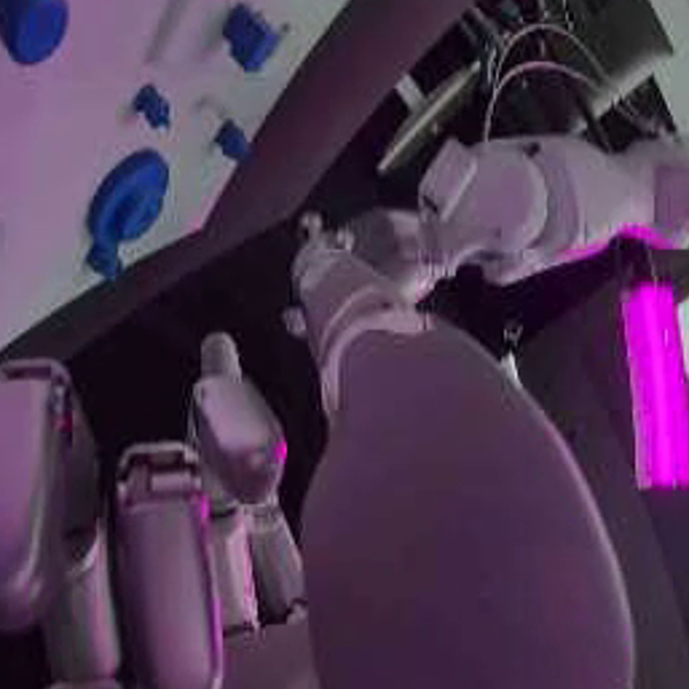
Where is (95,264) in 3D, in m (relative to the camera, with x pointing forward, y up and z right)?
(0.221, 0.051, -0.175)

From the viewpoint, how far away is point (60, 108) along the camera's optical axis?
11.9 cm

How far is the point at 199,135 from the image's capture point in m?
0.248

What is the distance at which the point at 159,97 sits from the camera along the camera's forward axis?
0.549 feet

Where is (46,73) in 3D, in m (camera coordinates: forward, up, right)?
(0.099, 0.090, -0.111)

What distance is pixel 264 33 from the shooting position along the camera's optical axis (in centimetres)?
16.0

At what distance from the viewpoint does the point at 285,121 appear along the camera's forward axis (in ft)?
1.245

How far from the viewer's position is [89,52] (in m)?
0.113

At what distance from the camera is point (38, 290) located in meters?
0.188

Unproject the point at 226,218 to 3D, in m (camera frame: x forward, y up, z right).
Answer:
(0.472, 0.141, -0.158)

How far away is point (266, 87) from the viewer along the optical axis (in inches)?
10.76

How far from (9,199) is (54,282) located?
0.092m

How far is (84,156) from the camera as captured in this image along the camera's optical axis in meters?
0.155

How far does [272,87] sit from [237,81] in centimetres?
5.5
